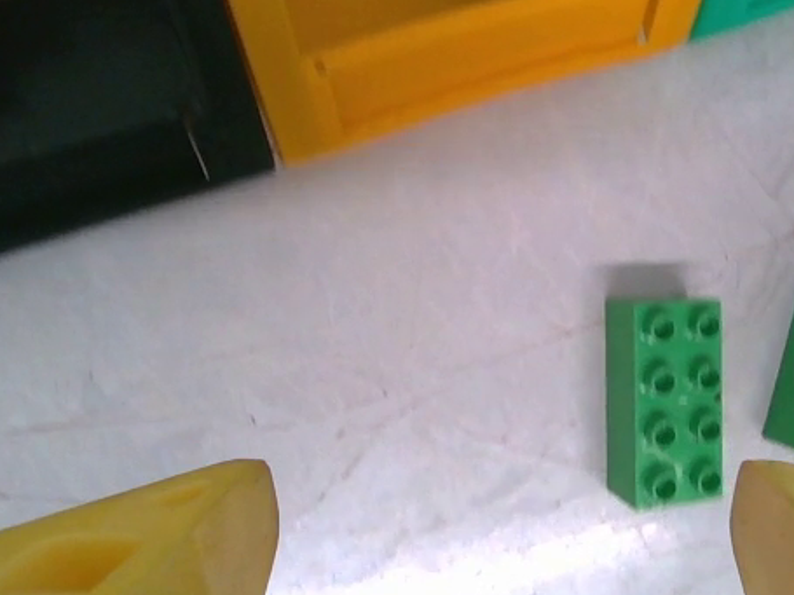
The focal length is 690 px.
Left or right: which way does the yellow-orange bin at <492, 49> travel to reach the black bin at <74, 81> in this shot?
Left
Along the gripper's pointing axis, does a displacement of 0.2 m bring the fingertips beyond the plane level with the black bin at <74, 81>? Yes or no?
Yes
